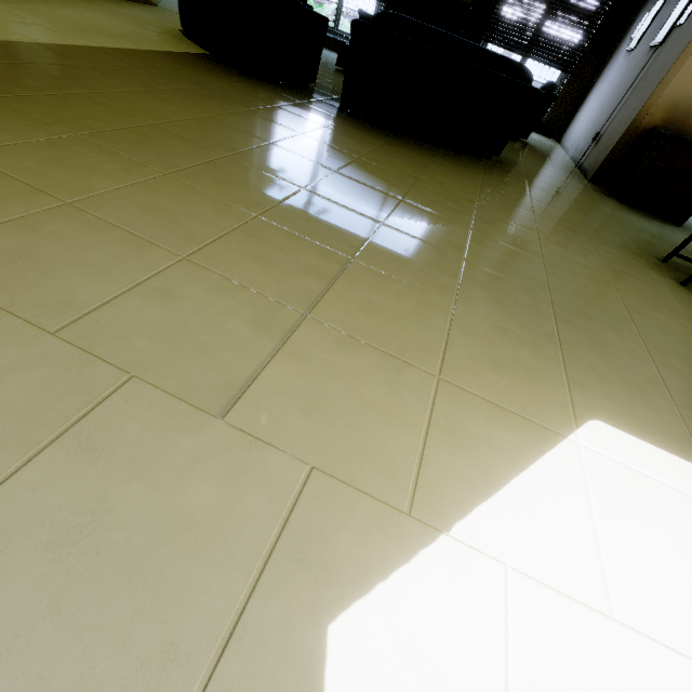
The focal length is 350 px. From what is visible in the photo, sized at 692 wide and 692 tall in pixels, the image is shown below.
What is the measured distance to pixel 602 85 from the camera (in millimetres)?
6555

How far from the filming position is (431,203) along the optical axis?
2.43 metres

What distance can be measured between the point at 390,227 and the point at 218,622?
183cm

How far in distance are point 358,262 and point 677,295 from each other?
2.49 metres

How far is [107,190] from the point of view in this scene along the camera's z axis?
1.42 meters

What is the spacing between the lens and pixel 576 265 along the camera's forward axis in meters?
2.35

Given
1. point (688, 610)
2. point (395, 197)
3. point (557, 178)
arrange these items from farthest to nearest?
point (557, 178) → point (395, 197) → point (688, 610)

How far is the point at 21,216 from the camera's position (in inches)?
45.8

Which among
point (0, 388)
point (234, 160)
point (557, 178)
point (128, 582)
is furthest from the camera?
point (557, 178)

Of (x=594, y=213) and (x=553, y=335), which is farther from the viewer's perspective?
(x=594, y=213)

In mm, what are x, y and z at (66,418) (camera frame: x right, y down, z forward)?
(-604, 158, 748)

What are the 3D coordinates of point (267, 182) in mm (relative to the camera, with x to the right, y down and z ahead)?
(-435, -908, 1918)

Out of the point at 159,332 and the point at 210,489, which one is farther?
the point at 159,332

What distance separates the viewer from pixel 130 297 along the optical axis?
3.42 ft

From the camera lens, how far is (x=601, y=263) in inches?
99.5

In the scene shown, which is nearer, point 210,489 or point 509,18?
point 210,489

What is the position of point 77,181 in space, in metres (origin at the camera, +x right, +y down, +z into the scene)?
(-1.09, -0.67, 1.41)

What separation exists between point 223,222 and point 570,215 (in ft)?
10.8

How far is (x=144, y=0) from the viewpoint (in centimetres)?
541

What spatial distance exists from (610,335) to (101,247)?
7.38 ft

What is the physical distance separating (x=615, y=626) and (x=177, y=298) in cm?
140

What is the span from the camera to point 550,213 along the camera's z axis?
315cm

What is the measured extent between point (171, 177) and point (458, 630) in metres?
1.97
